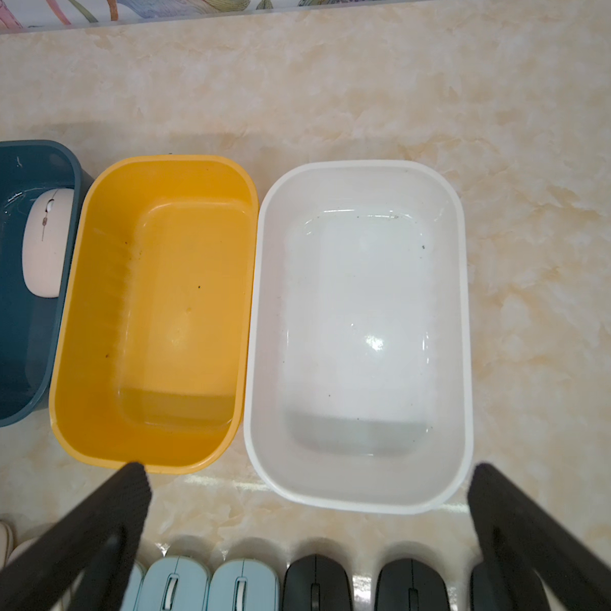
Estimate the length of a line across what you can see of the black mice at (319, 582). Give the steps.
True size ≈ 5.1 cm
Edge pixels: (284, 582), (349, 582)
Apparent size = 349 − 284 = 65 px
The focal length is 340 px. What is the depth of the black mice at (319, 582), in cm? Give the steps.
Distance from the camera = focal length × true size / apparent size = 340 × 5.1 / 65 = 26.7 cm
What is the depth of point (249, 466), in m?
0.312
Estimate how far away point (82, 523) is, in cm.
7.2
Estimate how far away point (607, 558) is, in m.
0.266
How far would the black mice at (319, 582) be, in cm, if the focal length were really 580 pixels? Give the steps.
Distance from the camera = focal length × true size / apparent size = 580 × 5.1 / 65 = 45.5 cm
